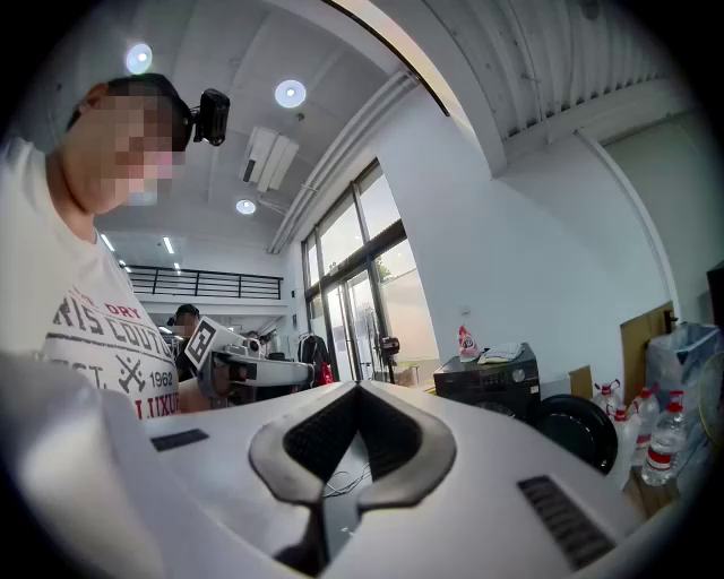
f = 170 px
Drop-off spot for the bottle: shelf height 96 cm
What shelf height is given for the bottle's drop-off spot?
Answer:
96 cm
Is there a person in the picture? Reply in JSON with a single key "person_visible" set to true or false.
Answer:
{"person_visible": true}
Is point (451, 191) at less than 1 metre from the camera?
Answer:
no
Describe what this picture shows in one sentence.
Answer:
A fisheye view over a pale gripper shows someone in a printed T-shirt on the left, inside a bright, high-ceilinged room with tall windows, a black front-loading appliance and some plastic bottles on the right.
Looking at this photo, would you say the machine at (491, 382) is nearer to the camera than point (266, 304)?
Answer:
yes
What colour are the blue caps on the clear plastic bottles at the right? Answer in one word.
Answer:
Red
